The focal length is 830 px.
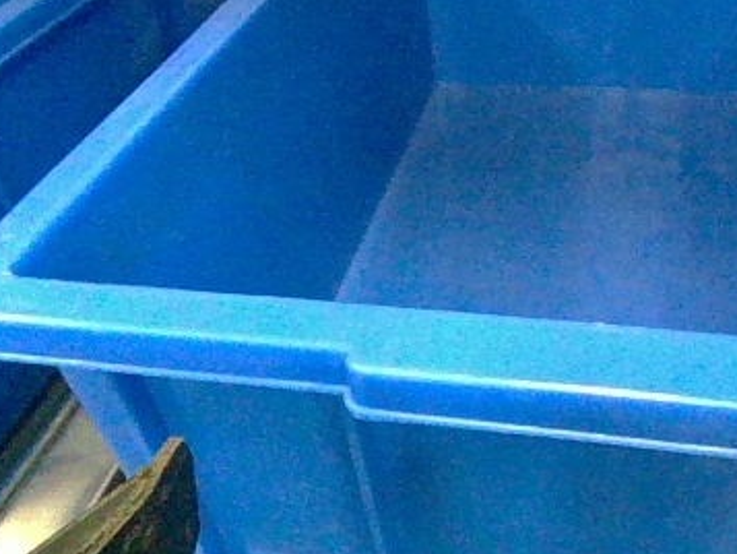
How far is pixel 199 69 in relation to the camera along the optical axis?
0.995ft

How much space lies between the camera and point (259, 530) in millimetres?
273

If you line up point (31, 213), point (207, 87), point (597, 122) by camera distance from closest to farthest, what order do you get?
point (31, 213)
point (207, 87)
point (597, 122)

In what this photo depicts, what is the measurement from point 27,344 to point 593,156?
1.417ft

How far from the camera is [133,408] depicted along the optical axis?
0.727 ft

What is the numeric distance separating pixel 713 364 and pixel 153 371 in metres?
0.13

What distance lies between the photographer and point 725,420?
14.9cm

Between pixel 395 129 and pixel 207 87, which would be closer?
pixel 207 87

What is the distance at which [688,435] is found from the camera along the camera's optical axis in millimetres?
154

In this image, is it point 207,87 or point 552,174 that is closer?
point 207,87

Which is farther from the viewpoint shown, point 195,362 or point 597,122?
point 597,122

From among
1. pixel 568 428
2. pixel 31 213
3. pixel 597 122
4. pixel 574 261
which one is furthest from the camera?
pixel 597 122

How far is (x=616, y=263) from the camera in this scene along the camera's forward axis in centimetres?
46.4

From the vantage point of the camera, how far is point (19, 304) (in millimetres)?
207

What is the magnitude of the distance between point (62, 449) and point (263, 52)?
202 millimetres

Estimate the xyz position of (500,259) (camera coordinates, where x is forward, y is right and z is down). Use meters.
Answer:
(0.490, 0.080, -0.010)

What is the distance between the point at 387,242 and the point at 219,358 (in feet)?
1.05

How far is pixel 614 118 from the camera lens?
589 mm

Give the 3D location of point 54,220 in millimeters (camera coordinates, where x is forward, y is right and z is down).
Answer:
(236, -85, -15)

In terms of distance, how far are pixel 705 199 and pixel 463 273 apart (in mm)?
163

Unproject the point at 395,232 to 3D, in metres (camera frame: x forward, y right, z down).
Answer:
(0.512, 0.017, -0.027)

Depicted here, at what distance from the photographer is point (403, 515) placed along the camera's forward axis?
23.9cm

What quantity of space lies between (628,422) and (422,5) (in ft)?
1.70
